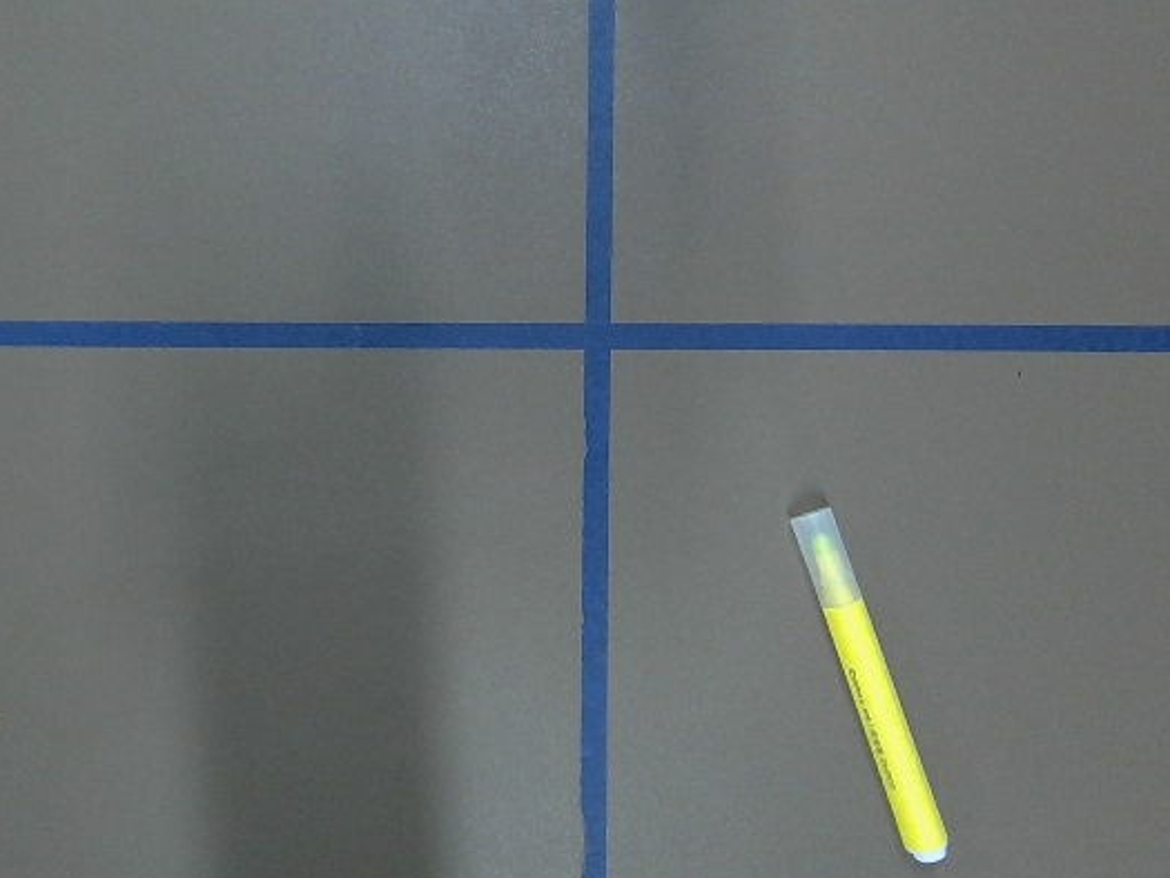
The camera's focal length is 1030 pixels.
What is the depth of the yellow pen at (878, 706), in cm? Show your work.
True span ≈ 13.4 cm
Edge pixels: (811, 513), (932, 860)
Span in the image = √((932 - 811)² + (860 - 513)²) = 367 px
Depth = focal length × true span / span in the image = 1030 × 13.4 / 367 = 37.6 cm
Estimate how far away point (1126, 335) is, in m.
0.390
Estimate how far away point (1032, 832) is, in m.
0.385
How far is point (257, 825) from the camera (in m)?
0.397
